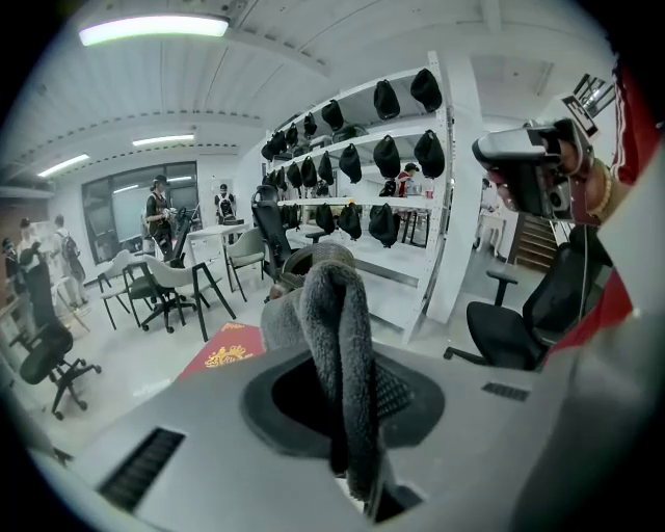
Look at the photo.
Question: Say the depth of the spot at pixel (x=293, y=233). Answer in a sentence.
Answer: From the viewpoint of this photo, the spot at pixel (x=293, y=233) is 1.67 metres away.

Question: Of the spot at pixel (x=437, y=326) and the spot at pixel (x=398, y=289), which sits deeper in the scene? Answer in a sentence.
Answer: In this photo, of the spot at pixel (x=437, y=326) and the spot at pixel (x=398, y=289), the more distant one is the spot at pixel (x=398, y=289).

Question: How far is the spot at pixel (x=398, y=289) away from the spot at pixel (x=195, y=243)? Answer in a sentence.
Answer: Taking depth into account, the spot at pixel (x=398, y=289) and the spot at pixel (x=195, y=243) are 4.93 metres apart.

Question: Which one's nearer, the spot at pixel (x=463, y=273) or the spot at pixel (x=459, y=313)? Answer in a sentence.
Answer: Between the spot at pixel (x=463, y=273) and the spot at pixel (x=459, y=313), the one closer to the camera is the spot at pixel (x=463, y=273).

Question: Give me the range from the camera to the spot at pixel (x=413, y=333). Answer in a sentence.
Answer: From the viewpoint of this photo, the spot at pixel (x=413, y=333) is 1.18 metres away.

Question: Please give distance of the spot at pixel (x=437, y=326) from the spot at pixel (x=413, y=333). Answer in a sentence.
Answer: The distance of the spot at pixel (x=437, y=326) from the spot at pixel (x=413, y=333) is about 0.27 metres.

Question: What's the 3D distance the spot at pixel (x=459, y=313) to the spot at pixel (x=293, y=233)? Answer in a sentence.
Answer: The real-world distance between the spot at pixel (x=459, y=313) and the spot at pixel (x=293, y=233) is approximately 1.98 metres.

